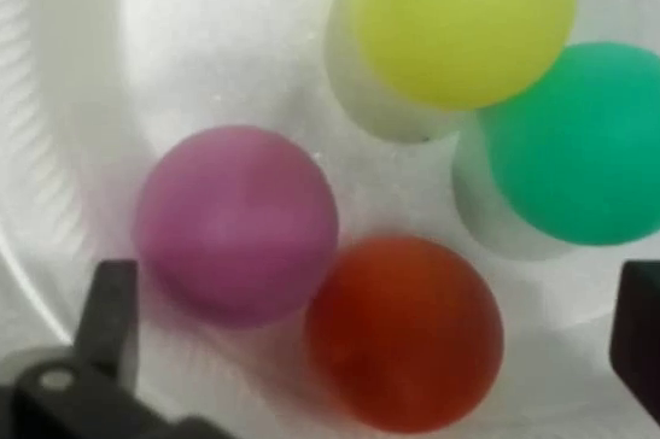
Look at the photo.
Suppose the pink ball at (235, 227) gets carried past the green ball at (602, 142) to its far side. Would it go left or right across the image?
right
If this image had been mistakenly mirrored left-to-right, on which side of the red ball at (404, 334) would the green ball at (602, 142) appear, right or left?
left
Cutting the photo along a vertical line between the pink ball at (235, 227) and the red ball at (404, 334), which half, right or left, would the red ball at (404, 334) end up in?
right
